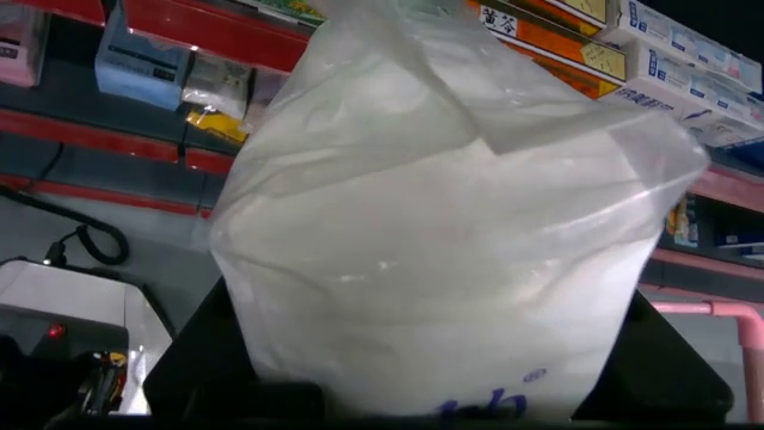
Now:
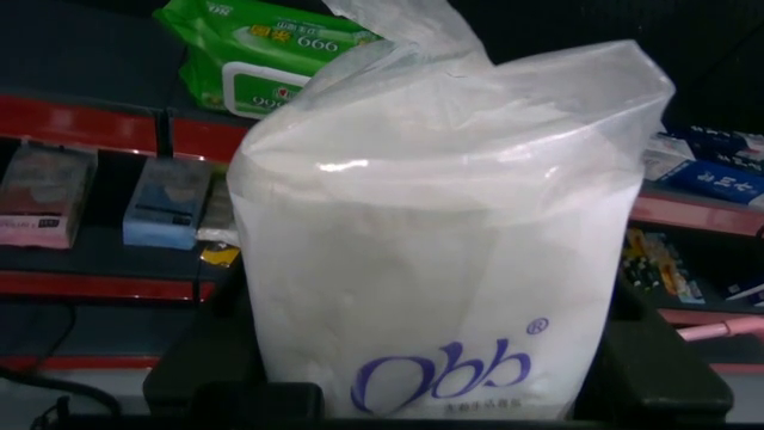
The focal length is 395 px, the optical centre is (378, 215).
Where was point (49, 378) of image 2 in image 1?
[48, 201]
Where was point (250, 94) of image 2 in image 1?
out of view
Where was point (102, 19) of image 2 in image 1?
out of view
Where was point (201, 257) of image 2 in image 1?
[187, 119]
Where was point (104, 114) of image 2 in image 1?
out of view
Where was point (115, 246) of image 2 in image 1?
[89, 89]
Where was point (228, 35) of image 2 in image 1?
out of view
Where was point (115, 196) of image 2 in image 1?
[85, 27]
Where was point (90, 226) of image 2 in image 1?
[57, 61]
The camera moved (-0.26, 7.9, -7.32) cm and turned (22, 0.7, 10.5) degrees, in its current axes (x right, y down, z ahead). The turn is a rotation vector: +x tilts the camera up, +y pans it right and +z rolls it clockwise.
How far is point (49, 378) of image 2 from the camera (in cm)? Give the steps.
Match in image 1: (48, 201)
Lens distortion: small
Without the rotation = (48, 201) rotated by (-22, -0.7, -10.5) degrees = (25, 429)
Disparity in y = 429 - 378 = 51 px
Pixels from centre = 429 - 215 = 214 px
Depth = (focal length · move down - pixels from centre · move ahead) / disparity = (395 · 7.9 - 214 · (-7.32)) / 51 = (3120.5 - (-1566.48)) / 51 = 4686.98 / 51 = 91.9 cm
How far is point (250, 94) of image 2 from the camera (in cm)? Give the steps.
Match in image 1: out of view, so can't triangulate
Depth ≈ 35.9 cm
